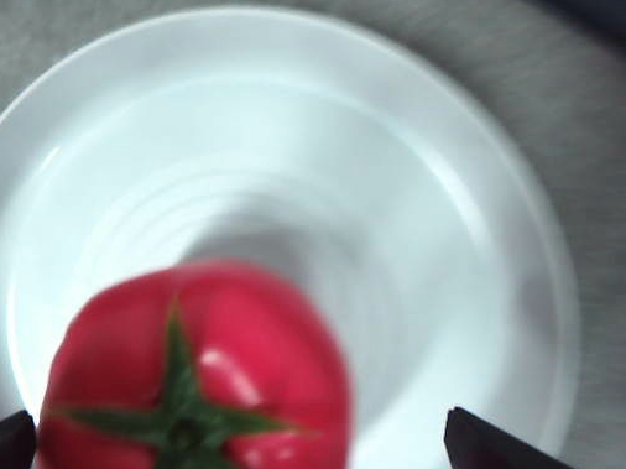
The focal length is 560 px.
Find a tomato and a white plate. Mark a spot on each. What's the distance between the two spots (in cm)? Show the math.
Tomato: pixel (193, 431), depth: about 9.8 cm
White plate: pixel (281, 139), depth: about 16.9 cm
Difference in the image plane: about 7.4 cm
Depth difference = 16.9 - 9.8 = 7.1 cm
Straight-line distance = sqrt(difference in the image plane^2 + depth difference^2) = sqrt(7.4^2 + 7.1^2) = 10.3 cm
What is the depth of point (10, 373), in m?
0.188
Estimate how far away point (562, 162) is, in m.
0.162
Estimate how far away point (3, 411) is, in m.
0.187
